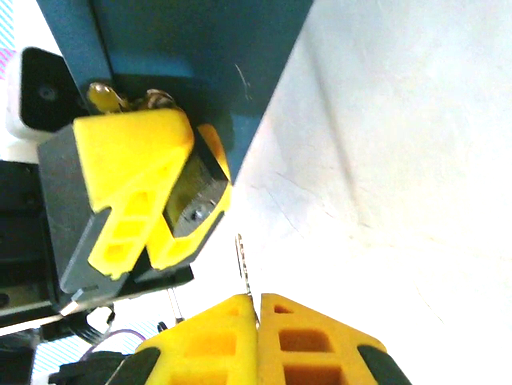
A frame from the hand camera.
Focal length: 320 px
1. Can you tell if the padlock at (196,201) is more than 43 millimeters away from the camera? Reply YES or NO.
YES
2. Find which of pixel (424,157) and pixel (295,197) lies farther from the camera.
pixel (295,197)
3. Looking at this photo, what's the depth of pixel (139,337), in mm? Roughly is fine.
676 millimeters
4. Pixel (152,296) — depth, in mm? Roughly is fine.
703 millimeters
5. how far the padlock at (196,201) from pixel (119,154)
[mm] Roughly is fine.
28 millimeters
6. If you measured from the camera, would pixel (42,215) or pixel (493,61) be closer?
pixel (493,61)
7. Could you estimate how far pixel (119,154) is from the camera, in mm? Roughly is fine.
97 millimeters
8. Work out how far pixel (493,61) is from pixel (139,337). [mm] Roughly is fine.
751 millimeters
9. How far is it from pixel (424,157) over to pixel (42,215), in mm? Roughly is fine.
153 millimeters
